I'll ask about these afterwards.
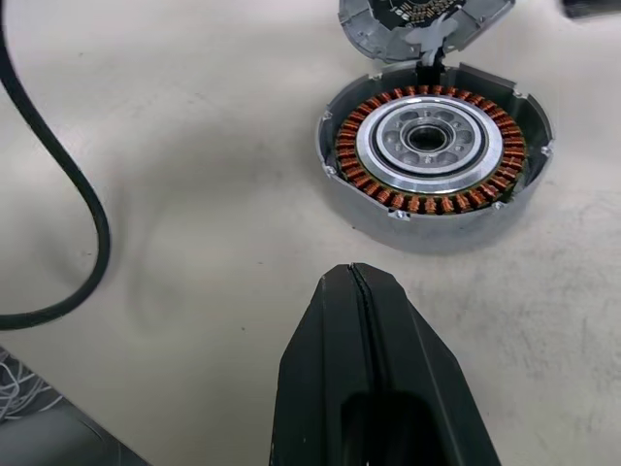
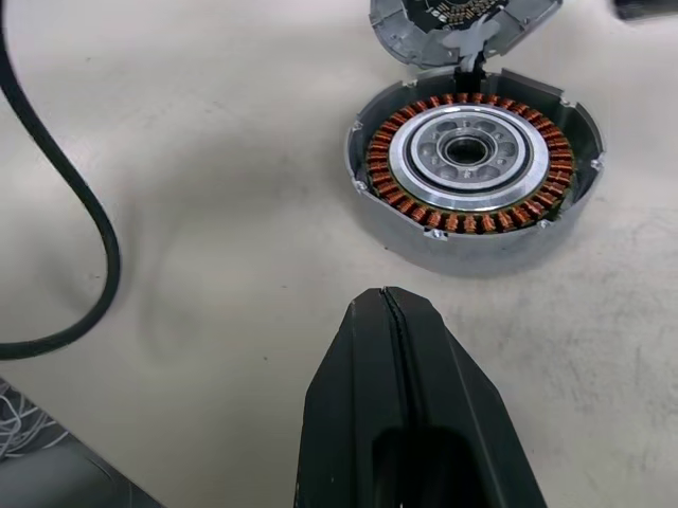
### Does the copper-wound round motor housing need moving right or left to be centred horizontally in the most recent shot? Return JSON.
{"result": "left"}

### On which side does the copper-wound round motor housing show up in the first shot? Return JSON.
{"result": "right"}

